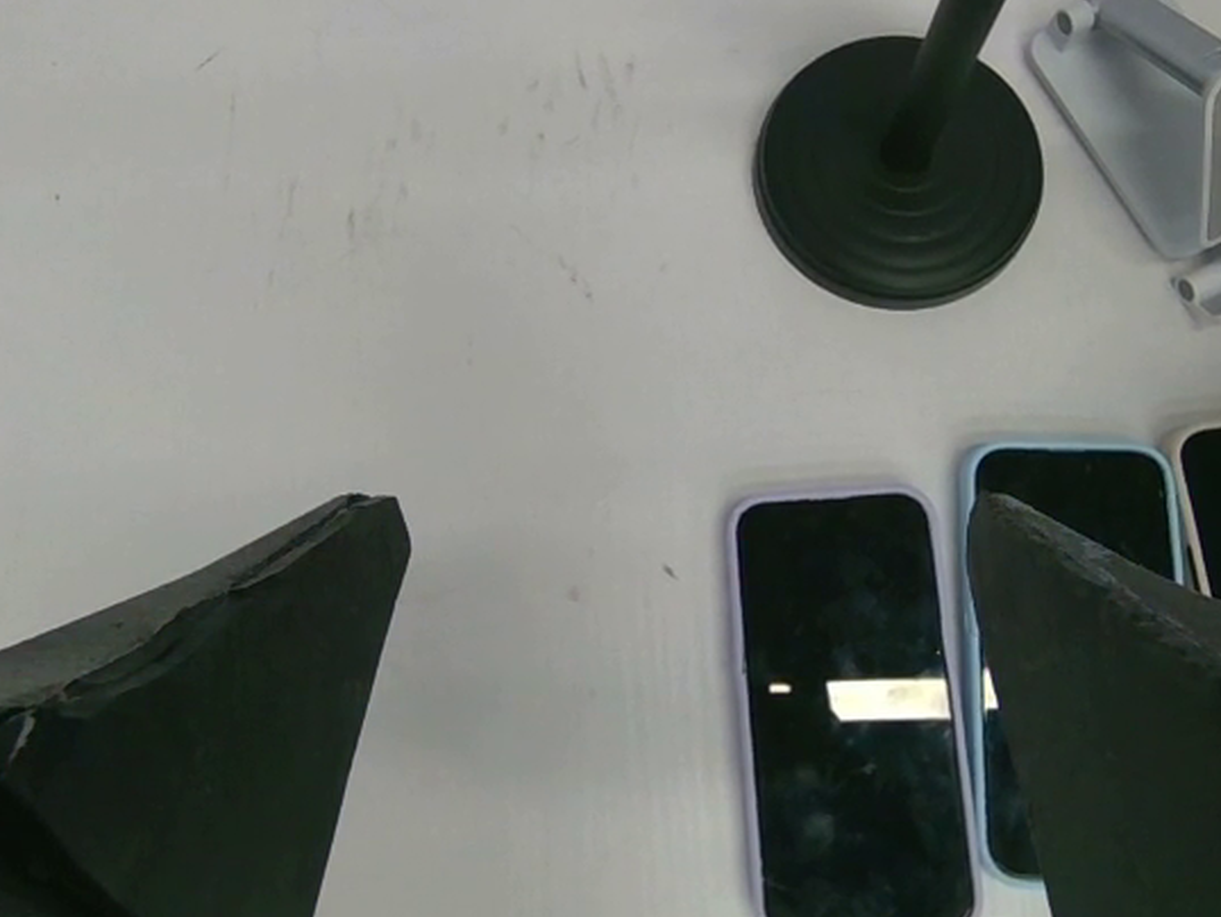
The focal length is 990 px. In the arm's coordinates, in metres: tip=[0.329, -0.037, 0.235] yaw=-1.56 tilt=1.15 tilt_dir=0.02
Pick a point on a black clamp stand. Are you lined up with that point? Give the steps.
Black clamp stand: pixel (899, 160)
Going straight down, the gripper lands at: (690, 606)
Gap right in the picture ≈ 0.078 m
Gap up in the picture ≈ 0.163 m
Picture right, in the arm's axes = (cos(yaw), sin(yaw)) = (cos(-1.56), sin(-1.56)) = (0.011, -1.000)
Picture up, in the arm's axes = (-sin(yaw), cos(yaw)) = (1.000, 0.011)
Move = gap right · picture right + gap up · picture up = 0.078 · (0.011, -1.000) + 0.163 · (1.000, 0.011) = (0.164, -0.076) m
New position = tip + move = (0.329, -0.037) + (0.164, -0.076) = (0.493, -0.113) m
Distance to move = √(0.164² + (-0.076)²) = 0.181 m
Lined up (within 0.02 m)? 0.181 ≥ 0.02, so no
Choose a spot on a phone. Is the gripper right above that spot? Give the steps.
Phone: pixel (854, 738)
Going straight down, the gripper lands at: (690, 606)
Gap right in the picture ≈ 0.057 m
Gap up in the picture ≈ -0.045 m
Picture right, in the arm's axes = (cos(yaw), sin(yaw)) = (cos(-1.56), sin(-1.56)) = (0.011, -1.000)
Picture up, in the arm's axes = (-sin(yaw), cos(yaw)) = (1.000, 0.011)
Move = gap right · picture right + gap up · picture up = 0.057 · (0.011, -1.000) + (-0.045) · (1.000, 0.011) = (-0.044, -0.057) m
New position = tip + move = (0.329, -0.037) + (-0.044, -0.057) = (0.285, -0.094) m
Distance to move = √((-0.044)² + (-0.057)²) = 0.072 m
Lined up (within 0.02 m)? 0.072 ≥ 0.02, so no
